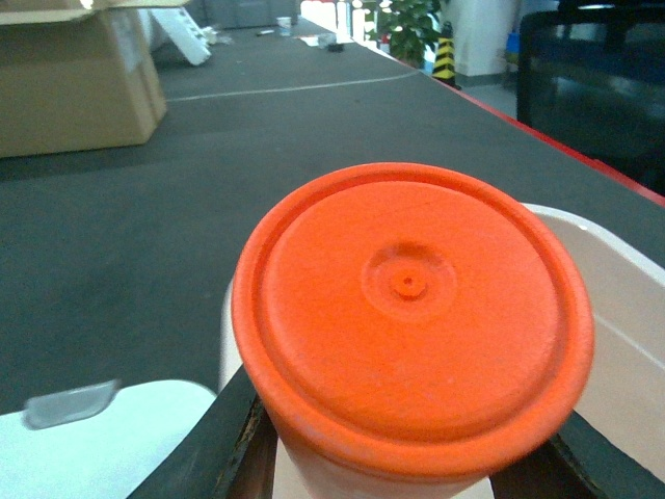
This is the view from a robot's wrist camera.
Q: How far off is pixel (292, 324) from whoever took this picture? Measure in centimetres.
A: 6.1 centimetres
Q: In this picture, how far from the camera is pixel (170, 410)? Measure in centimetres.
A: 34.2 centimetres
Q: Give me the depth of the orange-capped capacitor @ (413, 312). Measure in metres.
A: 0.062 metres
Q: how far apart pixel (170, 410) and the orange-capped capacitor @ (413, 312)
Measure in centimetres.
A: 33.7 centimetres
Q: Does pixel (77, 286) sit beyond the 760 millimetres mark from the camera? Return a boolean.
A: false
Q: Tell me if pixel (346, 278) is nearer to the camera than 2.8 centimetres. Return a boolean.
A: false
